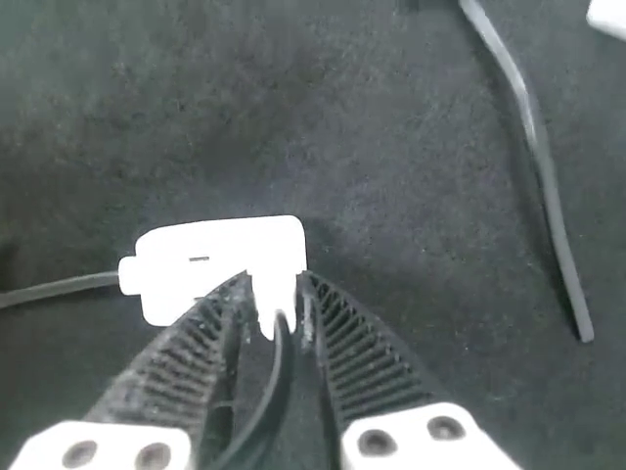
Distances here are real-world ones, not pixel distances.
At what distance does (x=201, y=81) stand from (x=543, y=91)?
112mm

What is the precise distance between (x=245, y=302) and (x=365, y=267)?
0.048 m

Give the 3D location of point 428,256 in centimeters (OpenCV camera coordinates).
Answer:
(4.1, 0.9, 15.0)

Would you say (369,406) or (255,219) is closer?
(369,406)

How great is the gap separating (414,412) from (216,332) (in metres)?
0.046

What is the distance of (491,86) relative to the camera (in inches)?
5.78

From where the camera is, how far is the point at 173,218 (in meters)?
0.145

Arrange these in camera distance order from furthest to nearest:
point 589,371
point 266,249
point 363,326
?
point 589,371, point 266,249, point 363,326

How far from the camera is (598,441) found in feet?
0.515

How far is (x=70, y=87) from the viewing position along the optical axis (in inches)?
5.55

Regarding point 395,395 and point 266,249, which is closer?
point 395,395

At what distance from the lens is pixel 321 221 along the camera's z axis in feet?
0.484

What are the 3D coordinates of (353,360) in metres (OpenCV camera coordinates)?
(0.010, 0.028, 0.094)

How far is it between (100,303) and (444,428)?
0.372 ft

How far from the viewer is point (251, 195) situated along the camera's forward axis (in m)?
0.146

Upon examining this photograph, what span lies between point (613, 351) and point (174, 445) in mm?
153

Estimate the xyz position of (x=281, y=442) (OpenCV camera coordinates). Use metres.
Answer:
(-0.009, 0.073, 0.153)

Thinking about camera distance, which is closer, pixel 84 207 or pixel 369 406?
pixel 369 406

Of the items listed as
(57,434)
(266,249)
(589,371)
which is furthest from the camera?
(589,371)

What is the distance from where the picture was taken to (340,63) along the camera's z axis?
14.4cm

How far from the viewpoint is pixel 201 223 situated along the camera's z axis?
134mm

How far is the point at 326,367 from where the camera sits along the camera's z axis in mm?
94
